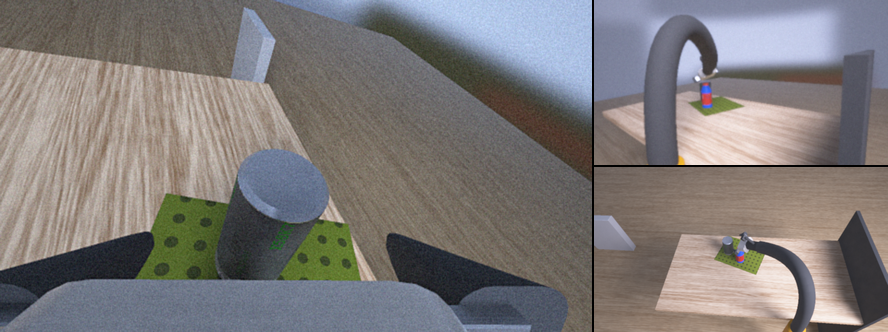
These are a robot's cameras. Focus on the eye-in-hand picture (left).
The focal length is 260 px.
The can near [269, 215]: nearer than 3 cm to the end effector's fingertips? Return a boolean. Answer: false
